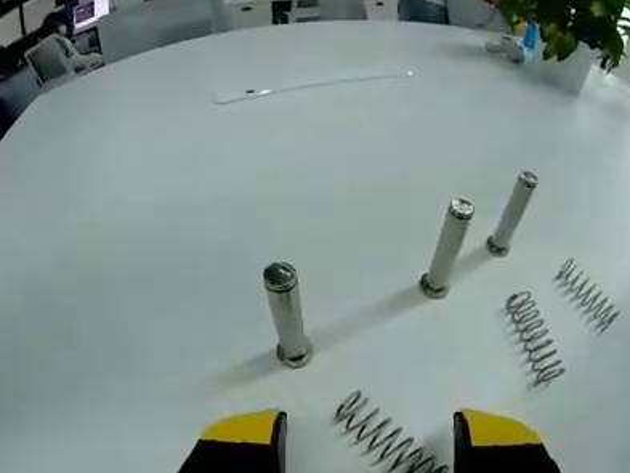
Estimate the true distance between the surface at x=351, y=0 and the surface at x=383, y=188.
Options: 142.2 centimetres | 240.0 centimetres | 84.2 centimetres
240.0 centimetres
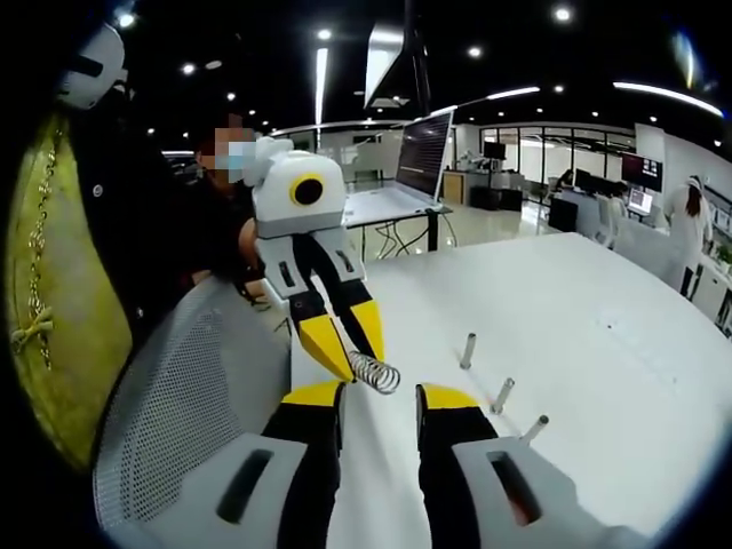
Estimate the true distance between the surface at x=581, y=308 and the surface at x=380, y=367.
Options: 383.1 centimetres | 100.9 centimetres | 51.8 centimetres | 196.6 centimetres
51.8 centimetres
